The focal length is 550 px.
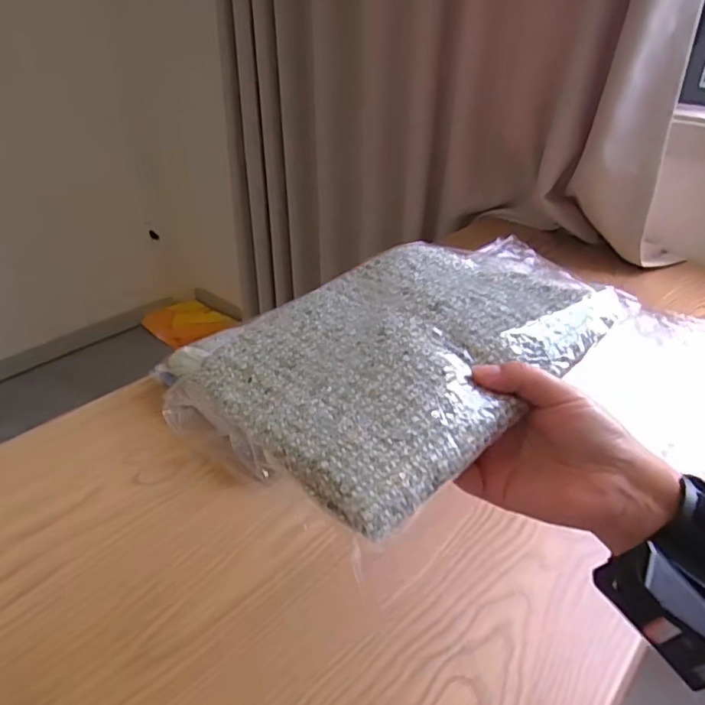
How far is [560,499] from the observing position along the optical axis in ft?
0.996

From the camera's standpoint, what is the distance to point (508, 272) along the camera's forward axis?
42.8 cm

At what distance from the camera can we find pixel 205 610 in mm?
444

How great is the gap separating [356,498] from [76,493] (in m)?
0.393

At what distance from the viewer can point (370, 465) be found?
0.272m

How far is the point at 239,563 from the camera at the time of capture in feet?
1.561

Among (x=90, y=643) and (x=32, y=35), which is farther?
(x=32, y=35)

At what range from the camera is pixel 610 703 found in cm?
38.7

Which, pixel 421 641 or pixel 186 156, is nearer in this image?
pixel 421 641

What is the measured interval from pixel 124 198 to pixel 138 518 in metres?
1.977

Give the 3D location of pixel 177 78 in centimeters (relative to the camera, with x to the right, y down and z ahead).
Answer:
(-66.5, -104.0, 208.1)

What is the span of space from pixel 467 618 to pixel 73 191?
2159mm

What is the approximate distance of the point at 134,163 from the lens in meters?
2.157

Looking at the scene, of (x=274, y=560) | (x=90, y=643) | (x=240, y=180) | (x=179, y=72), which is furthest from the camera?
(x=179, y=72)

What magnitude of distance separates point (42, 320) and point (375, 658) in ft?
6.983

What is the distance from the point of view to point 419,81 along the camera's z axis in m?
1.138

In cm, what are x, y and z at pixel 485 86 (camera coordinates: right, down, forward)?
(25.7, -51.6, 106.2)

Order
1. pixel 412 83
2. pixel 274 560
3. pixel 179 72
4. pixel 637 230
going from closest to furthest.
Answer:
pixel 274 560 → pixel 637 230 → pixel 412 83 → pixel 179 72

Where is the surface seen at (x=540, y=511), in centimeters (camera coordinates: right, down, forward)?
(10.7, 9.0, 31.2)

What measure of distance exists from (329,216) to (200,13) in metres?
1.135

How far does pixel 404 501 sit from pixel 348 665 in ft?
0.710

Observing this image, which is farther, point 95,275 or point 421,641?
point 95,275

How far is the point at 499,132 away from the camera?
1.088 metres
